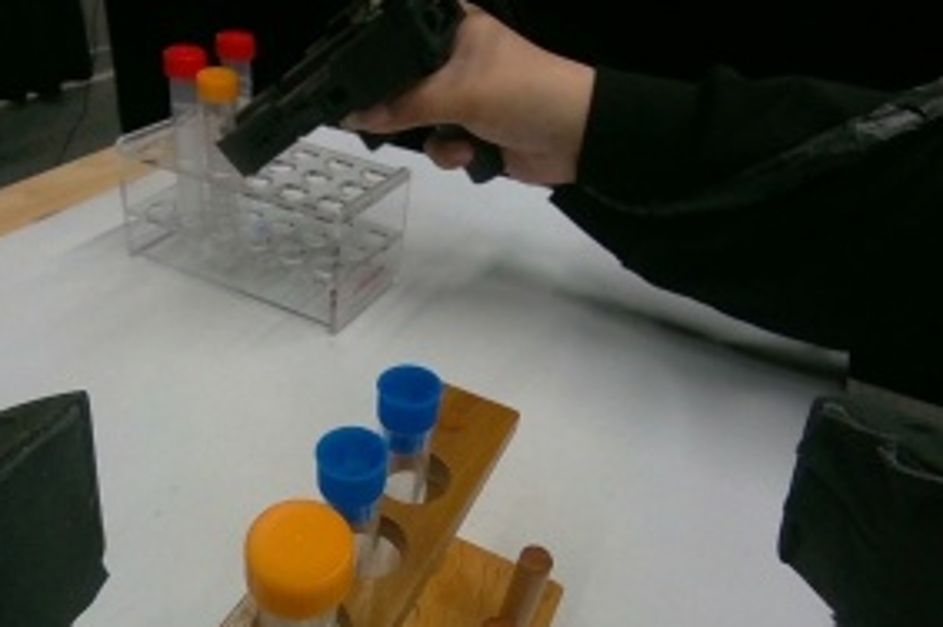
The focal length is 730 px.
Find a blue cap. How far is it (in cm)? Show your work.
Pixel: (351, 451)
Edge pixels: (353, 428), (353, 508)
Span in pixels = 508 - 428 = 80 px
Actual span ~ 1.8 cm
Depth = focal length * actual span / span in pixels = 730 * 1.8 / 80 = 16.4 cm
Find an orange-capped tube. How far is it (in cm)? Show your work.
Pixel: (301, 535)
Edge pixels: (248, 586), (351, 586)
Span in pixels = 351 - 248 = 103 px
Actual span ~ 1.9 cm
Depth = focal length * actual span / span in pixels = 730 * 1.9 / 103 = 13.5 cm
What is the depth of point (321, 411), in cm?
35.9
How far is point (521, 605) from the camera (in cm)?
21.2
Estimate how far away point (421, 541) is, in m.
0.190
